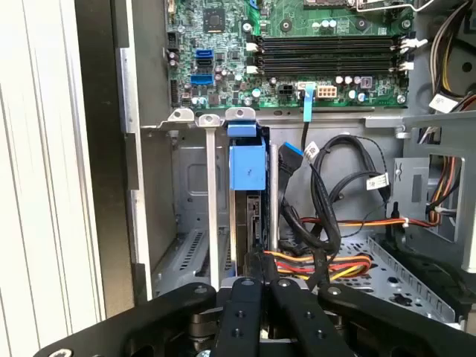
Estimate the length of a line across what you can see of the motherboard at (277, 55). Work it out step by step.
True span ≈ 24.1 cm
Opposite edges: (166, 55), (411, 55)
Span in the image = 411 − 166 = 245 px
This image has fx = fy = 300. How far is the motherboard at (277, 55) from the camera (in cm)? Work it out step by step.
Distance = focal length × true span ÷ span in the image = 300 × 24.1 ÷ 245 = 29.5 cm
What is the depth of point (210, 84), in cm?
30.8
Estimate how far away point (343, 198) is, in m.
0.330
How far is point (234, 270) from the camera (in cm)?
19.4
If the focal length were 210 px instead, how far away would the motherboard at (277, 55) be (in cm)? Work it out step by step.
Distance = focal length × true span ÷ span in the image = 210 × 24.1 ÷ 245 = 20.7 cm
